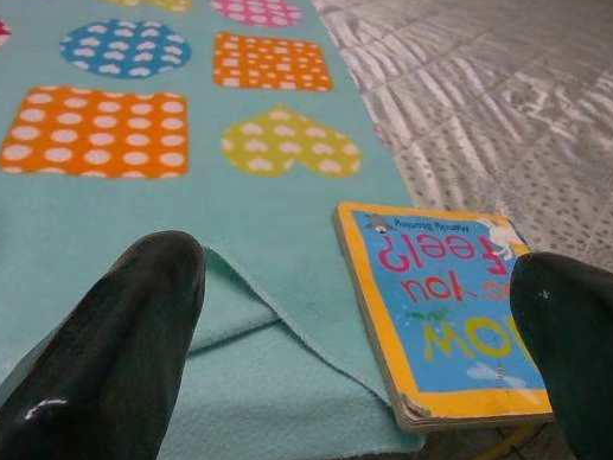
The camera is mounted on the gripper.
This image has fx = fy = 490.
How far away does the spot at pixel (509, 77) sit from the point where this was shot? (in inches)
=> around 26.3 inches
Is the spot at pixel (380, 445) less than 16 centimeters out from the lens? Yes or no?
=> no
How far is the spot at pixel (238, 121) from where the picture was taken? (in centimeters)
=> around 45.7 centimeters
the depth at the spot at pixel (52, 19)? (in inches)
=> around 21.6 inches
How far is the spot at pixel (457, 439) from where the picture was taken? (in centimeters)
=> around 27.3 centimeters
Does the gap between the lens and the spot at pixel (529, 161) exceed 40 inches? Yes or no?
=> no
